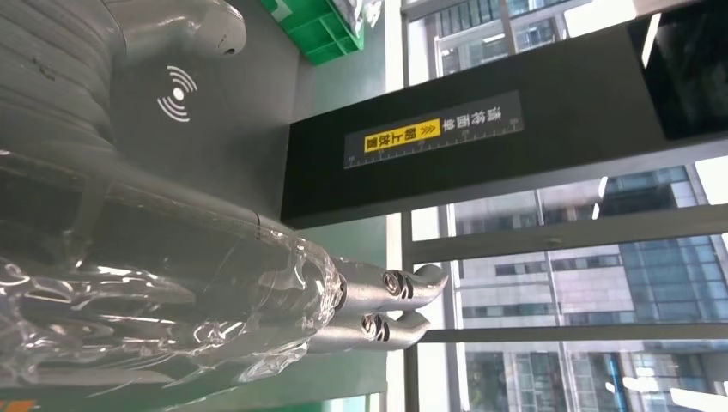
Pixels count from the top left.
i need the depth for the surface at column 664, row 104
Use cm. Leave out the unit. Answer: 32.5
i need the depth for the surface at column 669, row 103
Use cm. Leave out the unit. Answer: 32.3
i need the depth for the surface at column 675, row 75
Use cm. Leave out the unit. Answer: 33.0
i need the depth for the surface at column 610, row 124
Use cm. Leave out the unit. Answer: 33.7
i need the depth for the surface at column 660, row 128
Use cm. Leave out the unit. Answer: 31.9
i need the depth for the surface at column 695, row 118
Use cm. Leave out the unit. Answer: 31.0
